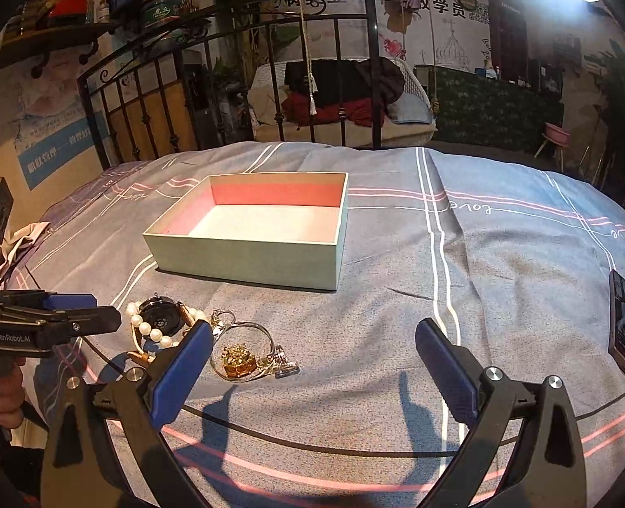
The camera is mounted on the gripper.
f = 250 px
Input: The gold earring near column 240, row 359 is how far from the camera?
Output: 6.3 in
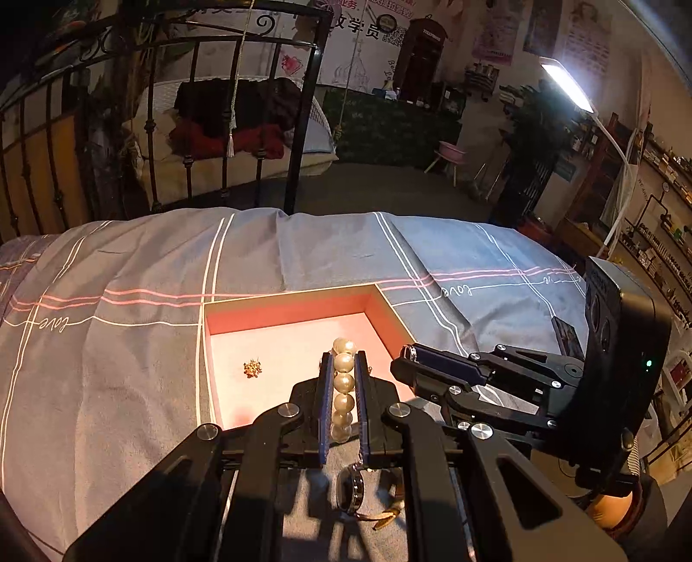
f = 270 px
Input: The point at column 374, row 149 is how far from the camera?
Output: 91.2 in
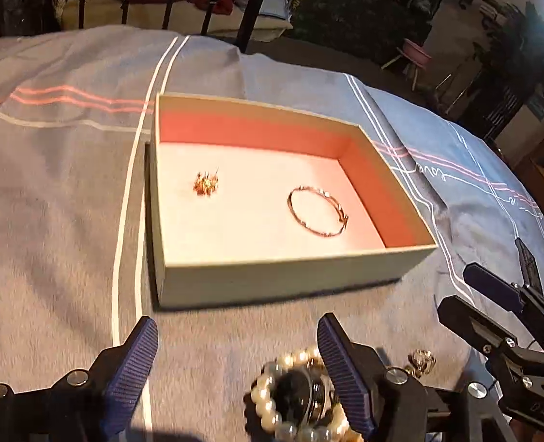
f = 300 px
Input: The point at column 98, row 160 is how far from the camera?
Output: 7.7 in
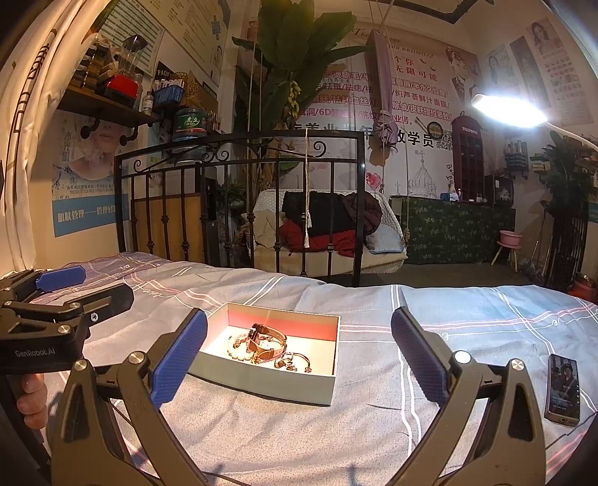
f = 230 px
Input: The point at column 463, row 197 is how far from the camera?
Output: 93.3 in
